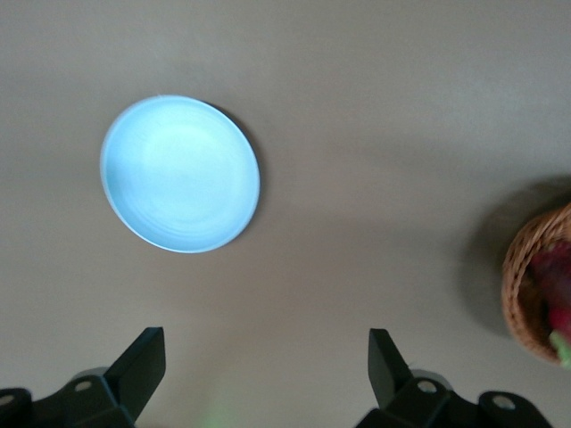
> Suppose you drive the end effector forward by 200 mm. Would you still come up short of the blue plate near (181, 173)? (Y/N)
Y
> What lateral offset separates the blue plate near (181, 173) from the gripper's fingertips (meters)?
left: 0.129 m
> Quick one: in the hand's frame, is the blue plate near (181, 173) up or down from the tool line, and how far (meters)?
up: 0.095 m
